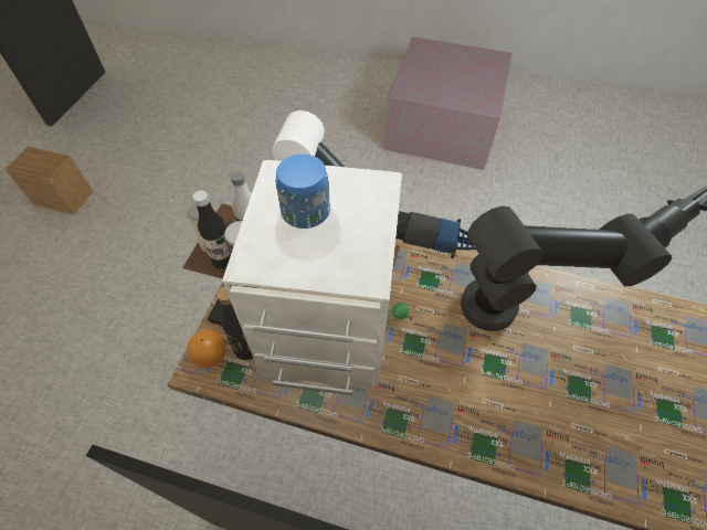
Input: How distant is the bottle located at [211, 231] from the spot at [276, 370]?
a. 0.678 m
b. 0.174 m
c. 0.088 m
d. 0.343 m
Output: d. 0.343 m
Input: How far back from the lens is the bottle located at [211, 231]?
a. 1.068 m
b. 2.190 m
Output: a. 1.068 m
Input: Could you estimate how far the jar located at [303, 191] is from the camera?
a. 0.723 m
b. 0.401 m
c. 0.222 m
d. 0.123 m
Output: a. 0.723 m
Input: Now find how far the spot at [286, 433] is from the spot at [263, 372].
a. 0.457 m
b. 1.594 m
c. 0.854 m
d. 2.975 m
Output: c. 0.854 m
Input: Estimate depth: the spot at [372, 396].
a. 2.948 m
b. 5.049 m
c. 1.721 m
d. 1.005 m
Output: d. 1.005 m
